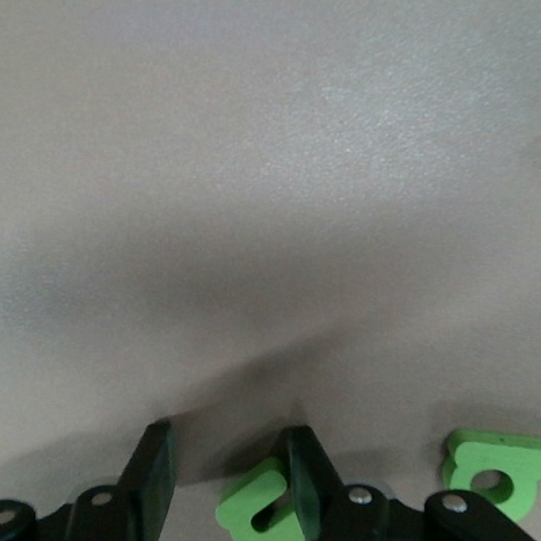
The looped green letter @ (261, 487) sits 0.02 meters from the gripper's fingertips.
